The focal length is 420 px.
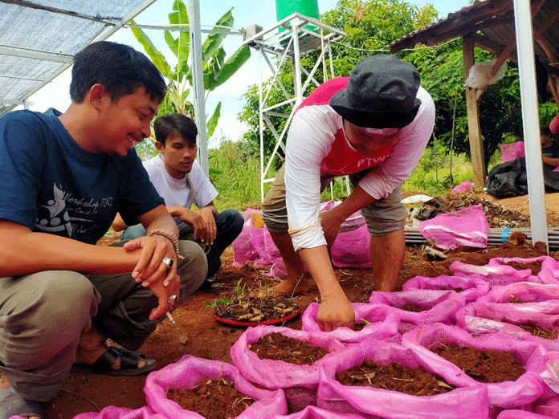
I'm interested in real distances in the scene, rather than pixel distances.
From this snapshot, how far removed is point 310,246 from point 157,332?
954 millimetres

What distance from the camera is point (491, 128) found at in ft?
25.6

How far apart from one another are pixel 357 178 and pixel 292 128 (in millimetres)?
678

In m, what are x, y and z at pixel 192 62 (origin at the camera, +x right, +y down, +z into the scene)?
(-0.76, -1.28, 3.65)

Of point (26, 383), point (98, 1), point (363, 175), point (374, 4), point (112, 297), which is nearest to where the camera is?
point (26, 383)

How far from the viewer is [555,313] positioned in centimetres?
162

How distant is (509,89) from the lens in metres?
7.34

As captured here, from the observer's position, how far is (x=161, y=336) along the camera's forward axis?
201 centimetres

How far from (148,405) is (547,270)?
1839 millimetres

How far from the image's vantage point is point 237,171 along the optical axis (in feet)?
30.1

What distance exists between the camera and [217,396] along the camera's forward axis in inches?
48.4

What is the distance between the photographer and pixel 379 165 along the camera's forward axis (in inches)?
83.5

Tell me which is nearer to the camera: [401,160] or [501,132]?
[401,160]

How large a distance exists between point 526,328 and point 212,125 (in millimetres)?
7163

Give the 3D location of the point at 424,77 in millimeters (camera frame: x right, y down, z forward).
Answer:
(2904, -2647, 8422)

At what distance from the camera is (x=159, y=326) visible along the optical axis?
215 cm

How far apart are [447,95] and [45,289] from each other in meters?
8.21

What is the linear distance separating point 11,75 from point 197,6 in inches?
150

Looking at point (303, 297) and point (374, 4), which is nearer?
point (303, 297)

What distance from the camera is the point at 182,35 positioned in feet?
22.7

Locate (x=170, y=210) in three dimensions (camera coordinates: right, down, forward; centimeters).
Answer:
(-63, 1, 245)

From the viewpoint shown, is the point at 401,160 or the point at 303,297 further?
the point at 303,297

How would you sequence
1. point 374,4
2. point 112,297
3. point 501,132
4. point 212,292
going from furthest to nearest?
1. point 374,4
2. point 501,132
3. point 212,292
4. point 112,297
